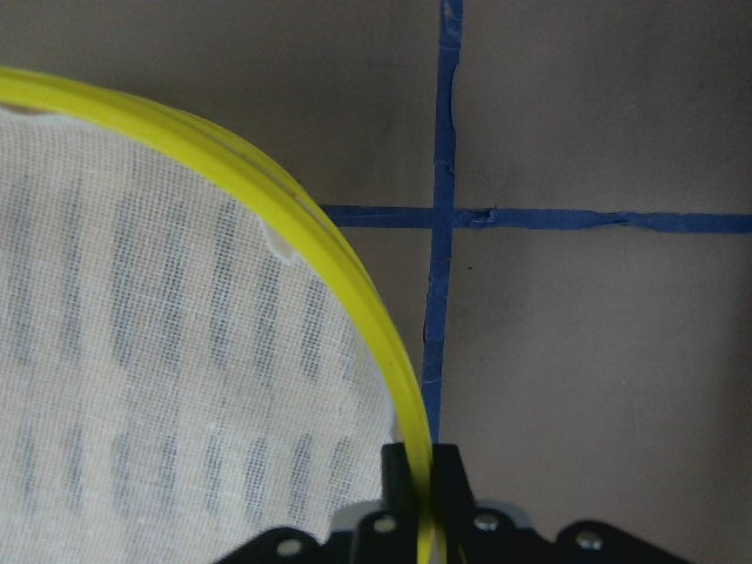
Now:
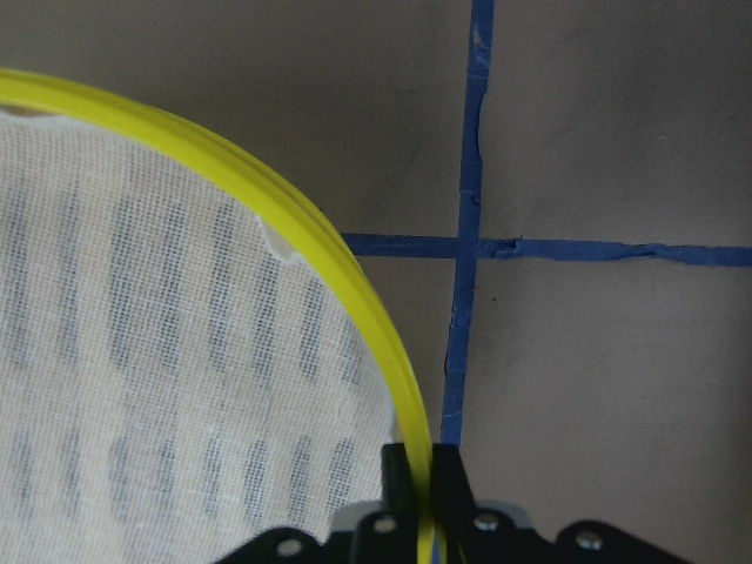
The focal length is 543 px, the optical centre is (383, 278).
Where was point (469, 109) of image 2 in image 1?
[441, 81]
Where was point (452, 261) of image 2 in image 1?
[429, 231]
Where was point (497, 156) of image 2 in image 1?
[470, 127]
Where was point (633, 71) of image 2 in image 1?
[603, 40]
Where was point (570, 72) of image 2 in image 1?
[540, 42]
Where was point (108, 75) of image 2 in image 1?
[87, 52]
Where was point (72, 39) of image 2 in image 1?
[50, 17]
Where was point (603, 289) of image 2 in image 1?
[577, 257]
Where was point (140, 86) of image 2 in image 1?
[118, 62]
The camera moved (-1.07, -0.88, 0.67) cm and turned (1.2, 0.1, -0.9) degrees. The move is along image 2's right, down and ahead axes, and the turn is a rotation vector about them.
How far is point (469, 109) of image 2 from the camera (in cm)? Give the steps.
In image 1: (441, 81)
Lens distortion: small
With the camera's turn undone = (441, 81) rotated by (-1.2, -0.1, 0.9) degrees = (443, 95)
Parallax in x = 443 - 469 = -26 px
Pixels from centre = 443 - 383 = 60 px
Depth = (focal length × move right - pixels from centre × move ahead) / parallax = (543 × (-1.07) - 60 × 0.67) / (-26) = (-581.01 - 40.2) / (-26) = -621.21 / (-26) = 23.9 cm
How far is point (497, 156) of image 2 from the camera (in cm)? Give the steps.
In image 1: (470, 127)
Lens distortion: small
With the camera's turn undone = (470, 127) rotated by (-1.2, -0.1, 0.9) degrees = (471, 141)
Parallax in x = 471 - 497 = -26 px
Pixels from centre = 471 - 383 = 88 px
Depth = (focal length × move right - pixels from centre × move ahead) / parallax = (543 × (-1.07) - 88 × 0.67) / (-26) = (-581.01 - 58.96) / (-26) = -639.97 / (-26) = 24.6 cm
